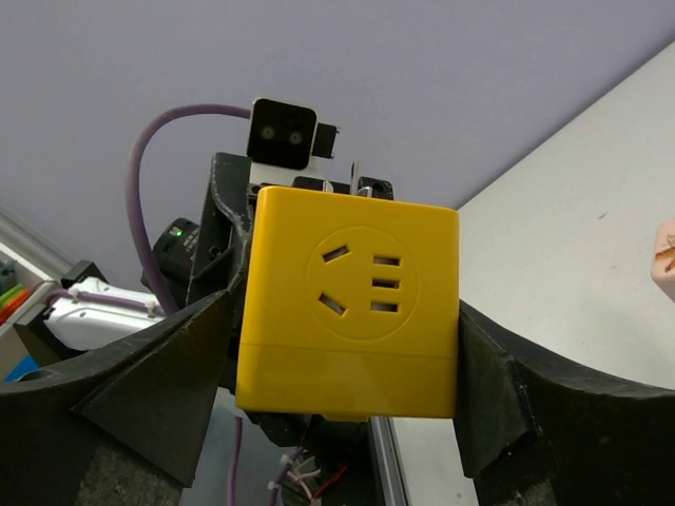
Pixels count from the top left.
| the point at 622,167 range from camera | 47.9 centimeters |
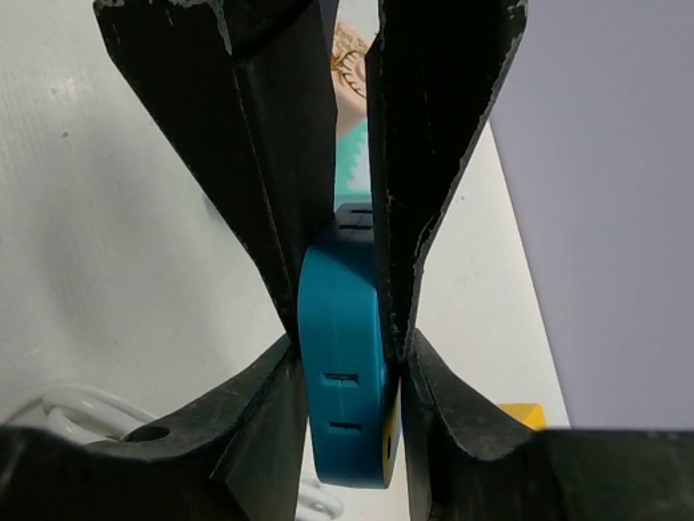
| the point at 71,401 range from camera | 24.6 centimeters |
